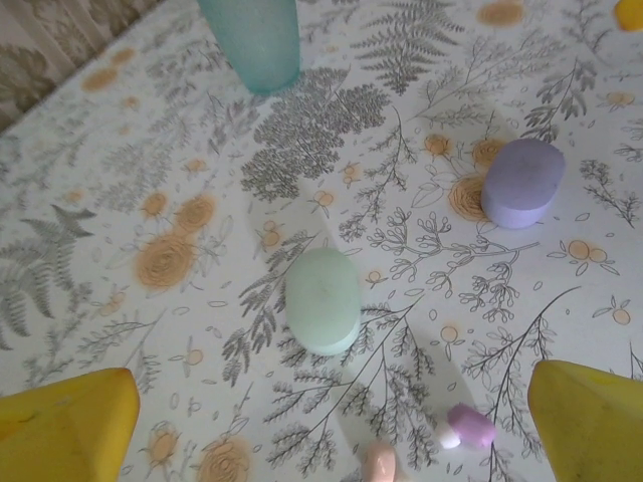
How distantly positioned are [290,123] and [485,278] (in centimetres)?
20.0

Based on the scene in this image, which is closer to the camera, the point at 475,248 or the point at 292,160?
the point at 475,248

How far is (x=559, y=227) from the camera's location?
23.9 cm

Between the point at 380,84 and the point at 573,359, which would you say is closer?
the point at 573,359

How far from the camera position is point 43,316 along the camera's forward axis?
0.27 m

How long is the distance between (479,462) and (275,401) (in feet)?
0.35

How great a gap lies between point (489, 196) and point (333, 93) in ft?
0.57

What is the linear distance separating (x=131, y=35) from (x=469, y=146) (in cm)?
41.6

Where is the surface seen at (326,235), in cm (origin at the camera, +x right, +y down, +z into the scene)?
(0.1, -0.4, 26.4)

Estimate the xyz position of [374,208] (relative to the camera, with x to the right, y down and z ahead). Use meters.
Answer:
(0.034, -0.023, 0.269)

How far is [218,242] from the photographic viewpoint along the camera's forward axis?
0.28 metres

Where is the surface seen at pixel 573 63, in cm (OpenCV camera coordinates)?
(19.9, -14.3, 31.1)

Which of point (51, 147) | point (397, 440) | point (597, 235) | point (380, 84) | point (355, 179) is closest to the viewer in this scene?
point (397, 440)

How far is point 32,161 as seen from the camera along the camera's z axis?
362 millimetres

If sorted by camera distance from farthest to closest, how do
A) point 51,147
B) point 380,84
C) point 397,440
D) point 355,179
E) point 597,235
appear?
point 51,147 > point 380,84 > point 355,179 > point 597,235 > point 397,440

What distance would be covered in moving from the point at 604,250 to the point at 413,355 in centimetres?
12.9

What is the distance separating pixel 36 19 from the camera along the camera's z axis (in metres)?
0.40

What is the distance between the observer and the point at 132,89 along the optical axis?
0.40m

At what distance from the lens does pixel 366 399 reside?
206 millimetres

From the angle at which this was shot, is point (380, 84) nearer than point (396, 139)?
No

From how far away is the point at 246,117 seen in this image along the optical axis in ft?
1.12

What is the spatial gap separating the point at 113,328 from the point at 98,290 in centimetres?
3.5

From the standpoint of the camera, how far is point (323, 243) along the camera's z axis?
261mm
